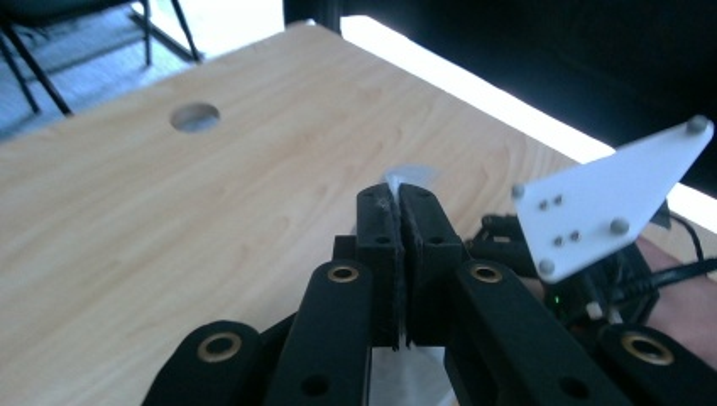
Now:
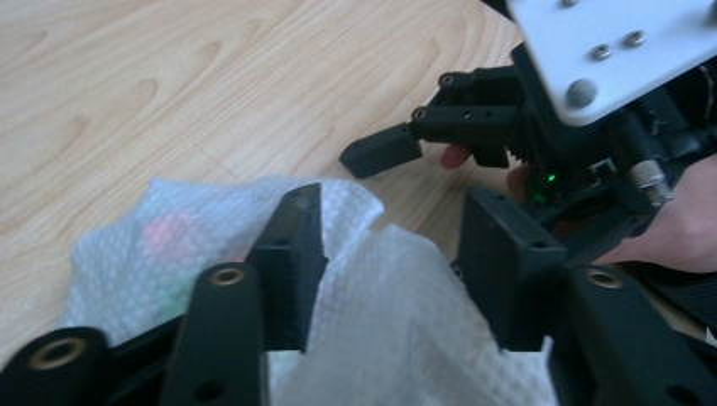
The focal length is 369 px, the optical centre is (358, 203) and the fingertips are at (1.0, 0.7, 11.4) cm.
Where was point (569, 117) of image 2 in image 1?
[544, 278]
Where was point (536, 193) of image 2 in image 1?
[550, 308]
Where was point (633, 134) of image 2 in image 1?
[587, 285]
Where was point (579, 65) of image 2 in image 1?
[548, 247]
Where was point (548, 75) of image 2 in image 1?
[531, 251]
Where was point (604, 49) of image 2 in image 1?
[560, 241]
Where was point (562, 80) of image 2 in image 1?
[537, 256]
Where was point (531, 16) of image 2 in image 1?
[524, 212]
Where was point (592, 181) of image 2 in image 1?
[579, 307]
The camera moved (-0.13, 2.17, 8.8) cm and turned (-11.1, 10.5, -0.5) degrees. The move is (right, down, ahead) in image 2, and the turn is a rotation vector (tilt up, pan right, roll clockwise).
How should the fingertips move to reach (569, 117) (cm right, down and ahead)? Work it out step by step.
Match in image 1: (544, 278)
Lens distortion: small
Corrected for the turn = (544, 278) rotated by (11.1, -10.5, 0.5) degrees = (462, 204)
Parallax in x = 462 - 569 = -107 px
Pixels from centre = 462 - 358 = 104 px
Depth = (focal length × move right - pixels from centre × move ahead) / parallax = (369 × (-0.13) - 104 × 8.8) / (-107) = (-47.97 - 915.2) / (-107) = -963.17 / (-107) = 9.0 cm
Right of the camera = (x - centre x) × depth / focal length = (569 - 358) × 9.0 / 369 = 5.1 cm
Down from the camera = (y - centre y) × depth / focal length = (117 - 203) × 9.0 / 369 = -2.1 cm
Offset = (right, down, depth) - fingertips = (5.1, -2.1, 9.0) - (1.0, 0.7, 11.4) = (4.1, -2.8, -2.4) cm
If I closed now, would that point be between the fingertips? no
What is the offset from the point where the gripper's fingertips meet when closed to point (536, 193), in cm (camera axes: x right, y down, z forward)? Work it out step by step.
Match in image 1: (550, 308)
Lens distortion: small
Corrected for the turn = (550, 308) rotated by (11.1, -10.5, 0.5) degrees = (465, 230)
Parallax in x = 465 - 536 = -71 px
Pixels from centre = 465 - 358 = 107 px
Depth = (focal length × move right - pixels from centre × move ahead) / parallax = (369 × (-0.13) - 107 × 8.8) / (-71) = (-47.97 - 941.6) / (-71) = -989.57 / (-71) = 13.9 cm
Right of the camera = (x - centre x) × depth / focal length = (536 - 358) × 13.9 / 369 = 6.7 cm
Down from the camera = (y - centre y) × depth / focal length = (193 - 203) × 13.9 / 369 = -0.4 cm
Offset = (right, down, depth) - fingertips = (6.7, -0.4, 13.9) - (1.0, 0.7, 11.4) = (5.7, -1.1, 2.5) cm
If I closed now, would that point be between the fingertips? no
